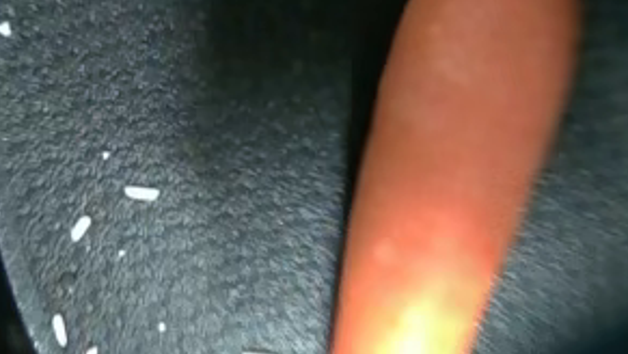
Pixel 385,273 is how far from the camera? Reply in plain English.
Measured from the camera, pixel 385,273 is 11.6 cm away.

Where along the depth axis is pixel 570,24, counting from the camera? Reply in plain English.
Pixel 570,24 has a depth from the camera of 10.6 cm.

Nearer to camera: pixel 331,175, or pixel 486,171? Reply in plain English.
Of pixel 331,175 and pixel 486,171, the lower depth value goes to pixel 486,171.

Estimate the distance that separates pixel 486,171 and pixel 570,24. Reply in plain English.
Taking depth into account, pixel 486,171 and pixel 570,24 are 2.6 cm apart.

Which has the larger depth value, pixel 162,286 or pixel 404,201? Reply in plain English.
Between pixel 162,286 and pixel 404,201, the greater distance from the camera belongs to pixel 162,286.

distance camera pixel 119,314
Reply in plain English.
The z-distance from the camera to pixel 119,314 is 14.4 cm.

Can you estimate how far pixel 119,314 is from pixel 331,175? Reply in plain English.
In the real scene, pixel 331,175 and pixel 119,314 are separated by 5.2 cm, point to point.

